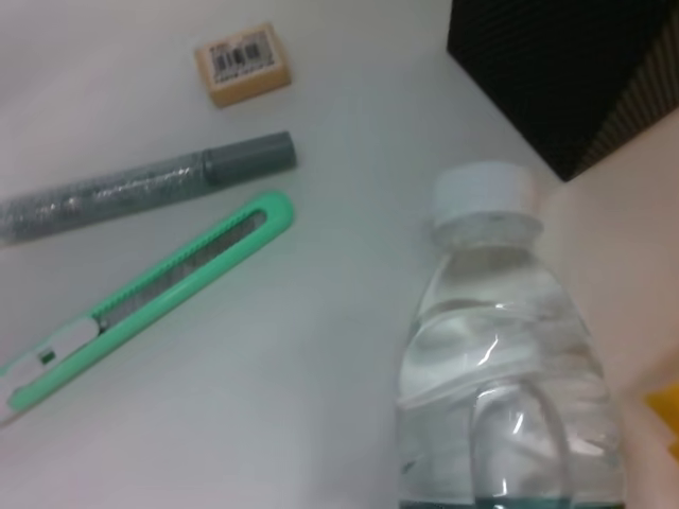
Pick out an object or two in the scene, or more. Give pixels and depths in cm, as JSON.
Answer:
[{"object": "eraser", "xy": [242, 63], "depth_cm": 24.3}]

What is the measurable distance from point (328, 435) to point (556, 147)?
125 mm

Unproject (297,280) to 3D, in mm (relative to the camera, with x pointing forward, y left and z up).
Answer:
(230, 18, -9)

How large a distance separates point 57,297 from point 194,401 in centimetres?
6.5

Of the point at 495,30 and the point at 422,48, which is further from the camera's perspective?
the point at 422,48

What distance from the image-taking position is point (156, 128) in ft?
0.830

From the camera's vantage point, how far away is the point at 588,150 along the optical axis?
0.210 metres

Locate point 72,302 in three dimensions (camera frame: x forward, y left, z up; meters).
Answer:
(0.234, 0.099, -0.017)

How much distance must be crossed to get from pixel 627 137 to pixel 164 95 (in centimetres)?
17.4

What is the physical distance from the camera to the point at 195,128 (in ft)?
0.825

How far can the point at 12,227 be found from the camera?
238 millimetres

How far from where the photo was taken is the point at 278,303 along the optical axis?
228 millimetres

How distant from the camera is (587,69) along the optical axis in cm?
18.4

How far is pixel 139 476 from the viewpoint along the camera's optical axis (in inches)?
8.43

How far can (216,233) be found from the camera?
0.232 metres

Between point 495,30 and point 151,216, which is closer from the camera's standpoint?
point 495,30

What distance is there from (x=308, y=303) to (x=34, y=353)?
94 millimetres
